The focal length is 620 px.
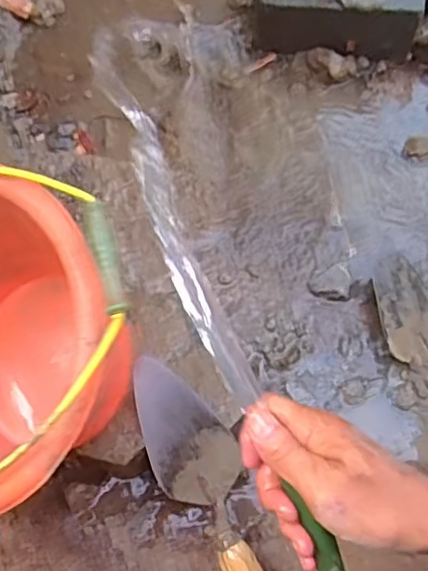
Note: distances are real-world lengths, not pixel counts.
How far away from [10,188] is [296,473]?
28.7cm

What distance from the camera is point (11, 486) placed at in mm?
412

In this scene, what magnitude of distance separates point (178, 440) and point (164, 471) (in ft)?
0.120

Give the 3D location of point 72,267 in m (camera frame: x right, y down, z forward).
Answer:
(-0.100, -0.013, 0.433)

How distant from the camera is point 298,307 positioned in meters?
0.726

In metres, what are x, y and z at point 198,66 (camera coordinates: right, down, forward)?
(-0.022, -0.292, 0.855)

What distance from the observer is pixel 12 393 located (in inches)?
25.34

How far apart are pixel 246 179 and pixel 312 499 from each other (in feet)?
1.689

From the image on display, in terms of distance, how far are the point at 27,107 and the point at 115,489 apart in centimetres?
51.3

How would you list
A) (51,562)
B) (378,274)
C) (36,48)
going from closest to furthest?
(51,562) → (378,274) → (36,48)

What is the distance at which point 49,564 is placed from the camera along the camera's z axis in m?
0.606

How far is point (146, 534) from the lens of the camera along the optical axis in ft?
2.050

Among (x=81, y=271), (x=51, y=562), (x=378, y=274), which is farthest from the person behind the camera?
(x=378, y=274)

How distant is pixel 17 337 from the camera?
653mm

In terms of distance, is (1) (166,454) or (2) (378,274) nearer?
(1) (166,454)

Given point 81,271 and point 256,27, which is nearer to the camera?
point 81,271

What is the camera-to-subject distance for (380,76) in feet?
2.811

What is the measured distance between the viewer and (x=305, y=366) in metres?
0.701

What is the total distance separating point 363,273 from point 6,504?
48.0 cm

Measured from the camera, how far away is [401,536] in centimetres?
33.0

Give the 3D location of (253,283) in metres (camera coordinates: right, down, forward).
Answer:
(0.047, -0.001, 0.742)

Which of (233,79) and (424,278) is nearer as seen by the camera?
(424,278)

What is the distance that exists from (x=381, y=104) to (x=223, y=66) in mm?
216
